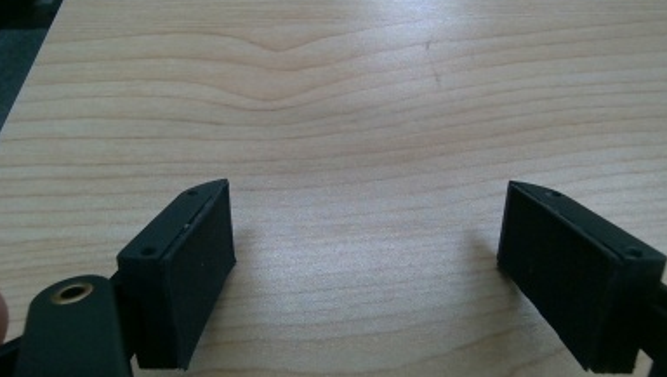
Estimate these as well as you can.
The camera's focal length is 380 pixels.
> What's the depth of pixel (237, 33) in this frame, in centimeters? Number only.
14.7
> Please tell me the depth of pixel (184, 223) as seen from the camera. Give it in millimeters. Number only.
70
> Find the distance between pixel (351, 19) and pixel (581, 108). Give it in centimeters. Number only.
9.1
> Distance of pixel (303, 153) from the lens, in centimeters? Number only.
12.0
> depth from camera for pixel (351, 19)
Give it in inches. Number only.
6.0
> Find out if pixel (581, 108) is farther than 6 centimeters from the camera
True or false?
true
